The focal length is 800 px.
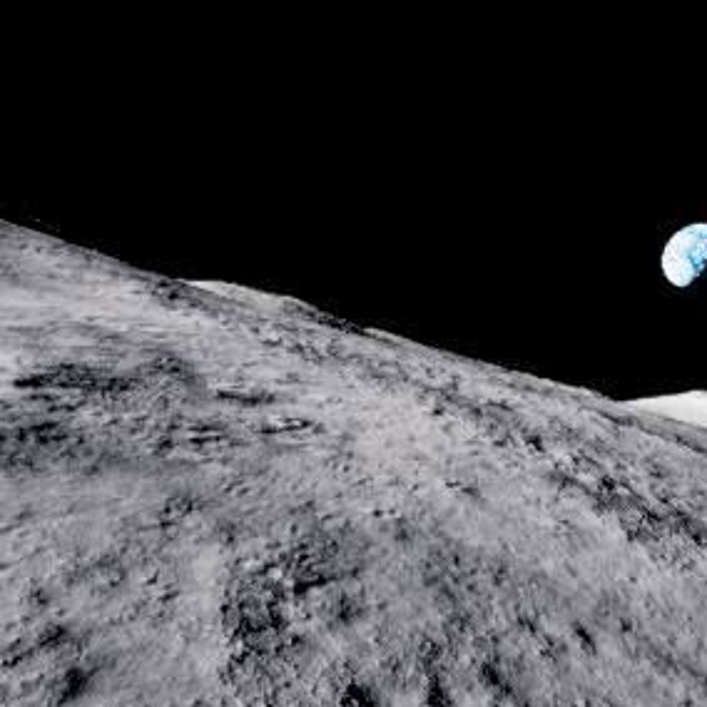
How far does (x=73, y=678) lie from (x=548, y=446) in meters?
25.3

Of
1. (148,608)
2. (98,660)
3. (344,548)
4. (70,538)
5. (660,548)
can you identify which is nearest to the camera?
(98,660)

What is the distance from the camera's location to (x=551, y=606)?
44.8ft

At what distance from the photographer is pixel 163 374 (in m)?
27.4

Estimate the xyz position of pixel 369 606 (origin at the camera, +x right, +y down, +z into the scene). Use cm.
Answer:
(31, 391, 1204)

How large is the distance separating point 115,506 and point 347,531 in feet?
13.4

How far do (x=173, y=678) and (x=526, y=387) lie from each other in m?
56.7

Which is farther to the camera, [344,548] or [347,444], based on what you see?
[347,444]

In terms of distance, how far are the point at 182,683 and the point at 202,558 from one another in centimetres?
349

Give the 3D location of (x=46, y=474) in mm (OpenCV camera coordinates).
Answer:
(-5146, 2180, 14648)

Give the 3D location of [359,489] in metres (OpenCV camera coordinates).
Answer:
(0.25, 3.20, 18.27)

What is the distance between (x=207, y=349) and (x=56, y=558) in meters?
26.8

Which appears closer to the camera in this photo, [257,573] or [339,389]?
[257,573]

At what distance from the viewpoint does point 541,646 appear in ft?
39.0

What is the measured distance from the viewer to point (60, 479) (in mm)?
14560

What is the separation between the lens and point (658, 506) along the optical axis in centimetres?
2446

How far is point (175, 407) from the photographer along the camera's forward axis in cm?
2241

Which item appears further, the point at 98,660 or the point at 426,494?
the point at 426,494

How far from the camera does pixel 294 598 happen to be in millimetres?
11774

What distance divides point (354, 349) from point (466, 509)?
39072 millimetres

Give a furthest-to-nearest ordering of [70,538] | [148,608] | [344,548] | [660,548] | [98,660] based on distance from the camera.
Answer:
[660,548] > [344,548] > [70,538] > [148,608] > [98,660]

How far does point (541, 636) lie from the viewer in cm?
1228

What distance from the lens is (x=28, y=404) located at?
19021mm
